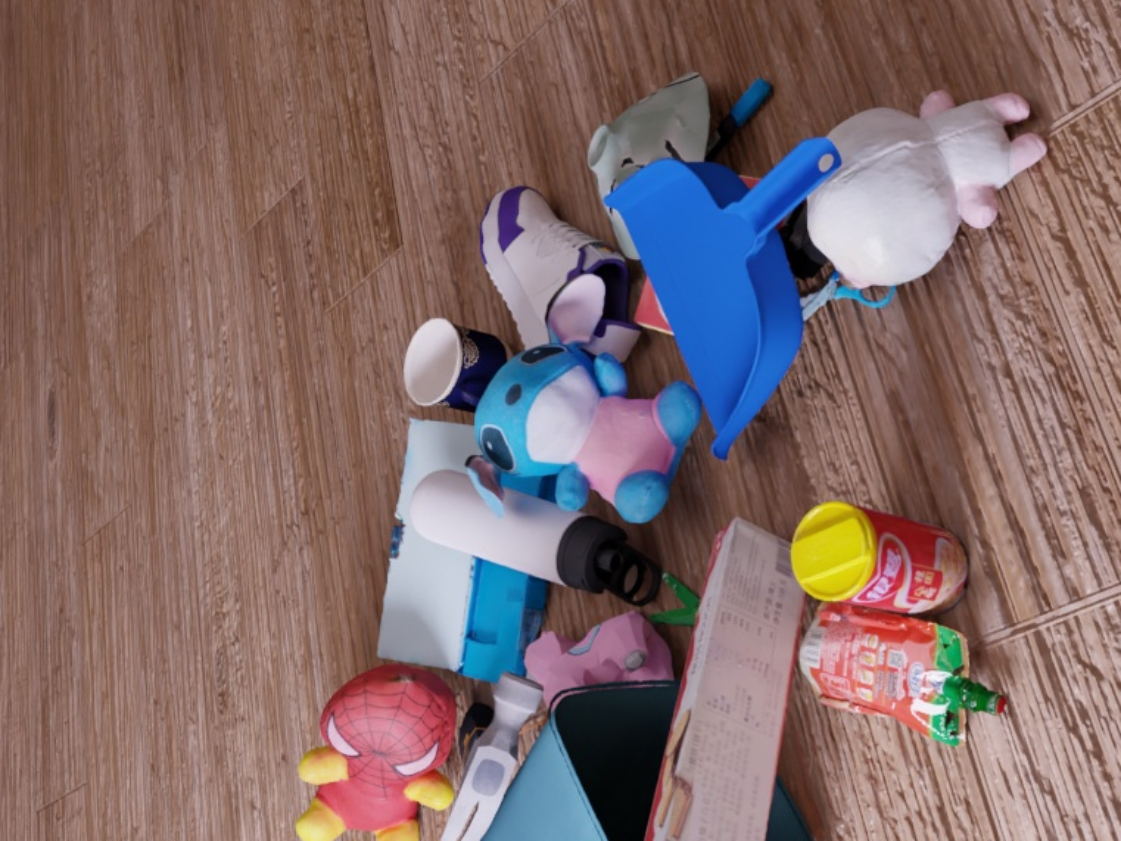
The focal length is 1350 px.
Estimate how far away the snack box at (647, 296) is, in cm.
114.6
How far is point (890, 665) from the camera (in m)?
0.94
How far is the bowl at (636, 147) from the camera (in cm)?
119.6
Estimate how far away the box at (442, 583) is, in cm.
130.6
